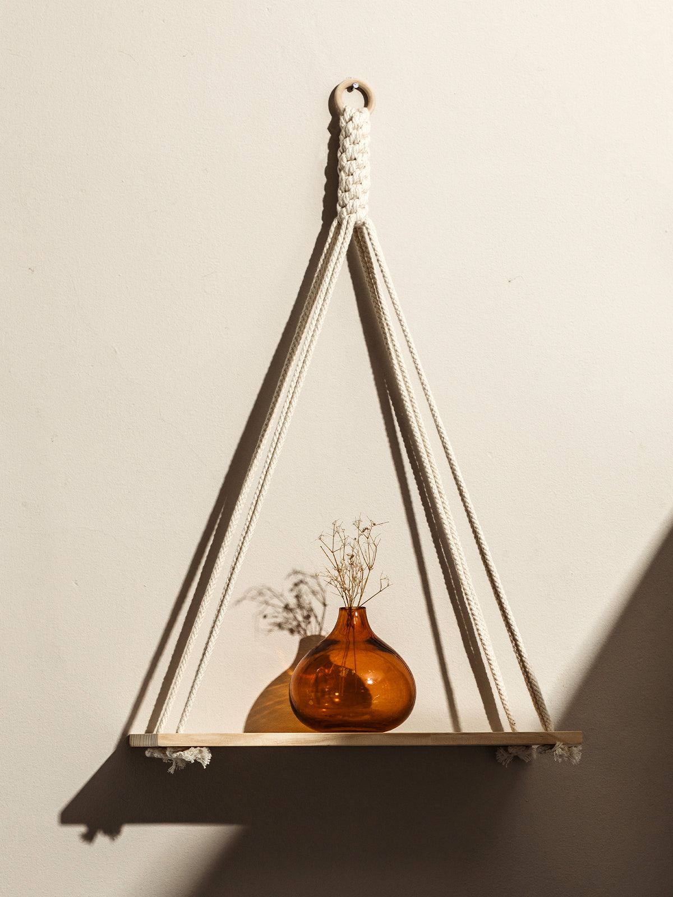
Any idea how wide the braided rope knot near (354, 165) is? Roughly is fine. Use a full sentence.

The braided rope knot near (354, 165) has a width of 3 cm.

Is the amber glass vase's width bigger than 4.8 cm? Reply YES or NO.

YES

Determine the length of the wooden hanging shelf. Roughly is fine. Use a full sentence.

Tip to tip, the wooden hanging shelf measures about 40 cm.

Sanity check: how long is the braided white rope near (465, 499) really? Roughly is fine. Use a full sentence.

Judging from the image, the braided white rope near (465, 499) is about 52 cm long.

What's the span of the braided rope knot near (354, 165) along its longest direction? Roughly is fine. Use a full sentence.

At full length, the braided rope knot near (354, 165) measures close to 11 cm.

